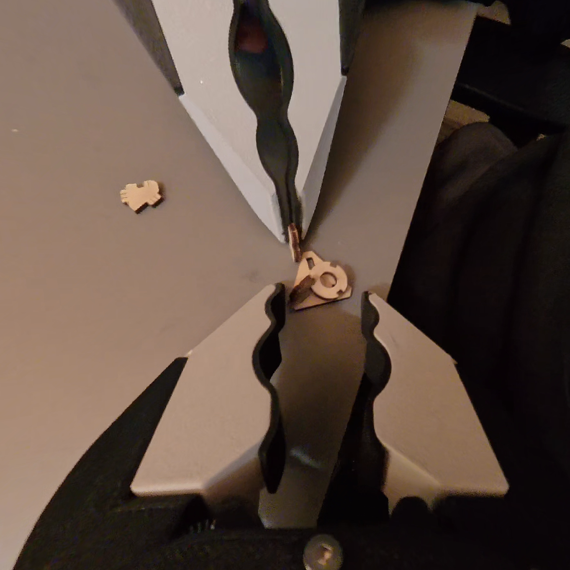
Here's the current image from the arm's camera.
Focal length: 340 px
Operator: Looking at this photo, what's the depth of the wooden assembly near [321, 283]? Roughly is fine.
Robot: The wooden assembly near [321, 283] sits about 16cm away.
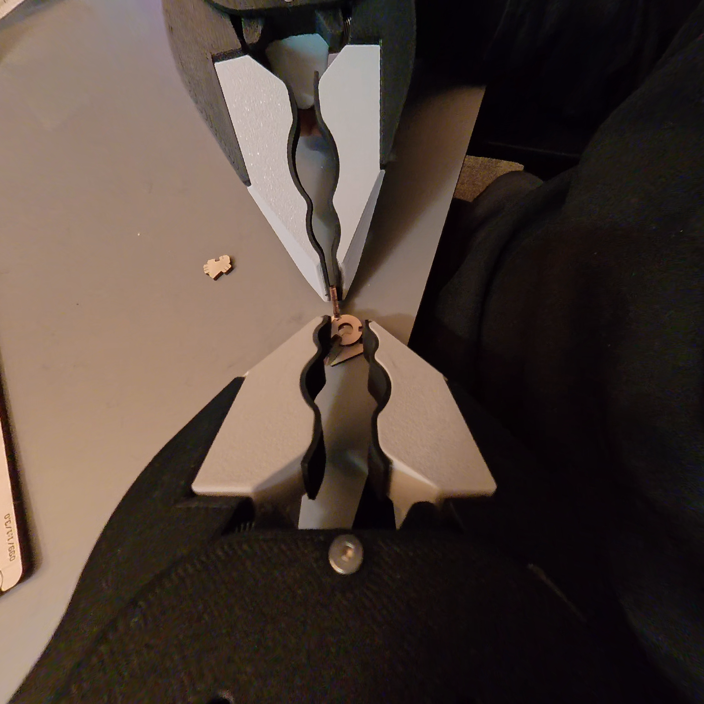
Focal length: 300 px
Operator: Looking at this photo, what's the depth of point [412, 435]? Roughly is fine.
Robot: Point [412, 435] sits about 8cm away.
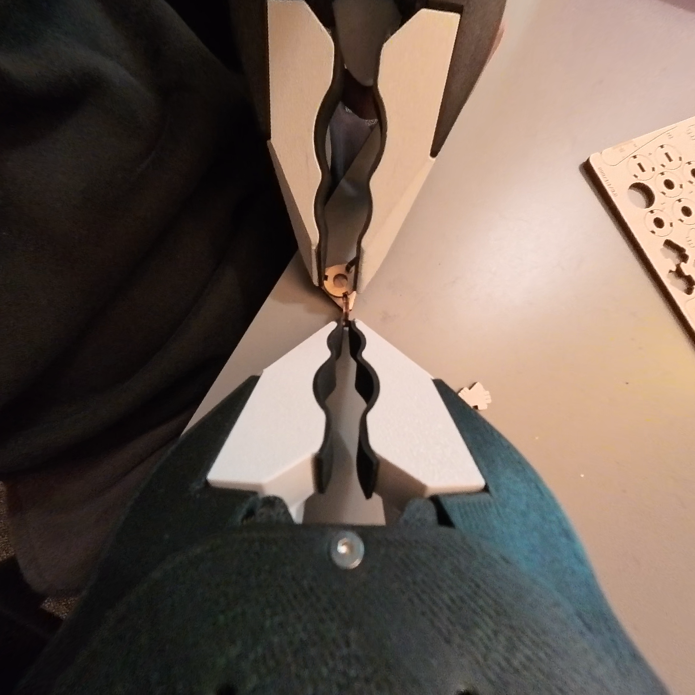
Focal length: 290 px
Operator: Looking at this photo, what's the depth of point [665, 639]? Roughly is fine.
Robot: Point [665, 639] sits about 14cm away.
